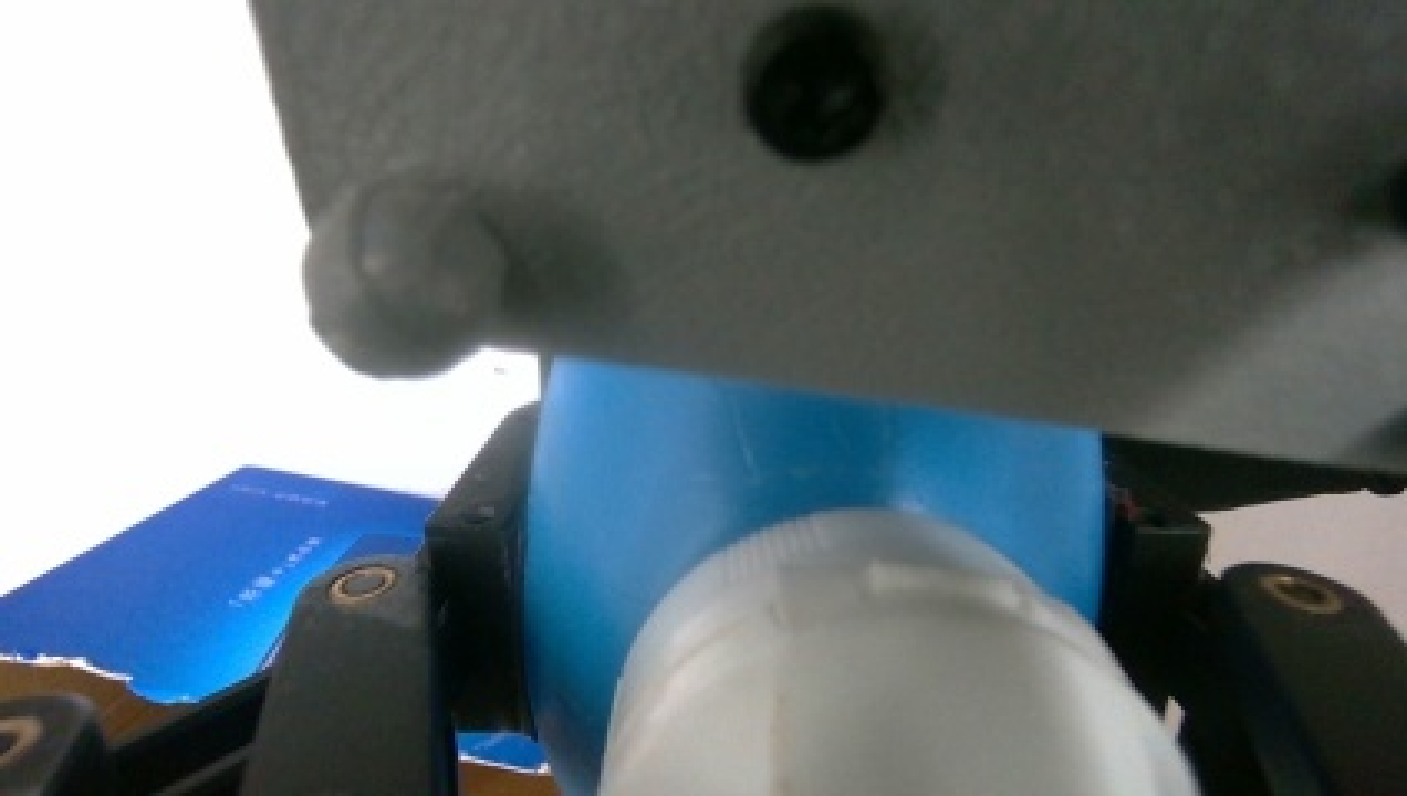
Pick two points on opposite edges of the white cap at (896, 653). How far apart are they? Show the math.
Real span ≈ 3.6 cm
Edges: (632, 653), (1110, 653)
Span in the image = 1110 − 632 = 478 px
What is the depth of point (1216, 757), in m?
0.063
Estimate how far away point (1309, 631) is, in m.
0.061
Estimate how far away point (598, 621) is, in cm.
6.9
